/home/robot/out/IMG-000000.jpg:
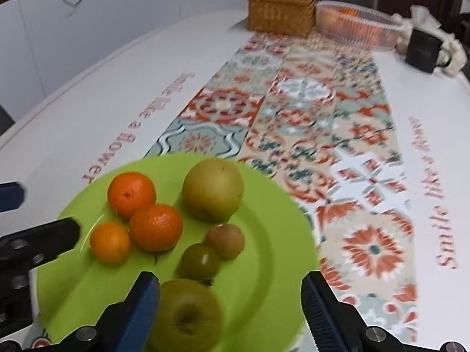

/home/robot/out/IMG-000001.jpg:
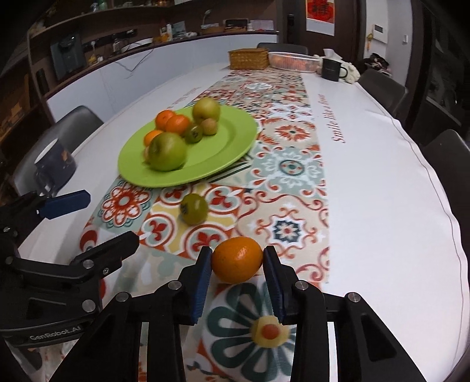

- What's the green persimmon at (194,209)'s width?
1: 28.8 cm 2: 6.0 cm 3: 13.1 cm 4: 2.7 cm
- 4
